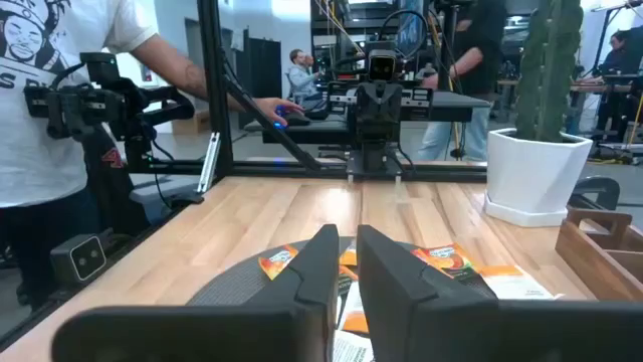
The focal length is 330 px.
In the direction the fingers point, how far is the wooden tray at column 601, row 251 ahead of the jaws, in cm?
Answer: 21.8 cm
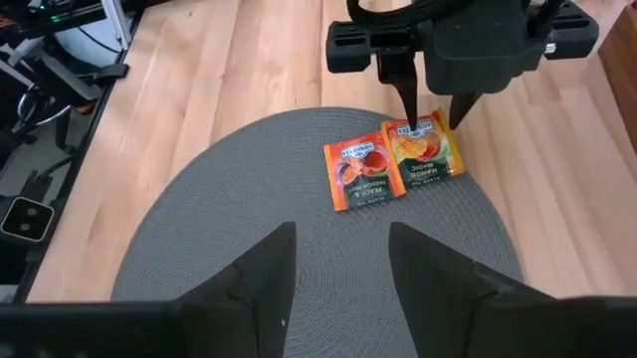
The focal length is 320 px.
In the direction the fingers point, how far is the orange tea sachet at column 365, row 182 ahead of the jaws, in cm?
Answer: 18.7 cm
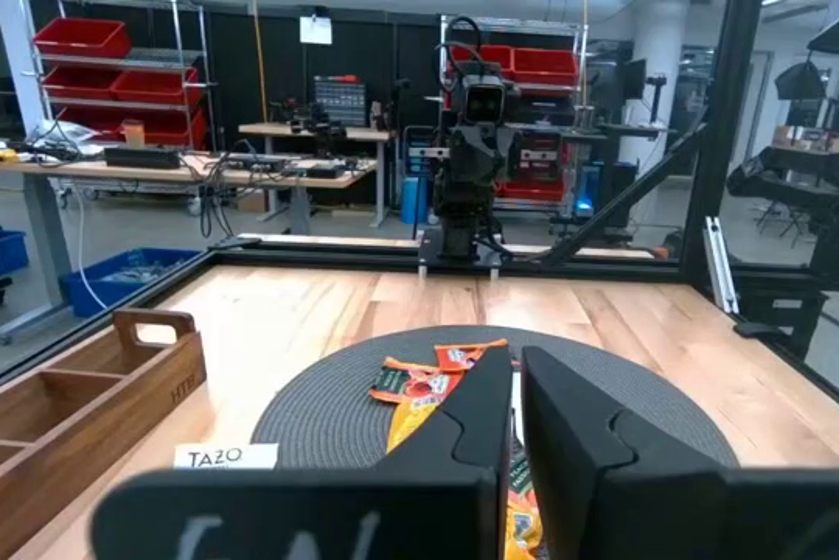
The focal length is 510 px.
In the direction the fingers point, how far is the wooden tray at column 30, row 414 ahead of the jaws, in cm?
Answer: 20.1 cm
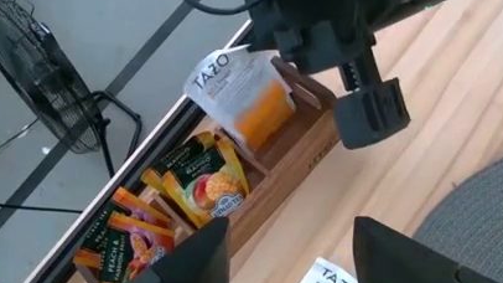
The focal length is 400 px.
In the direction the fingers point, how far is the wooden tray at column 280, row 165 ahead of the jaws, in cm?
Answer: 20.7 cm
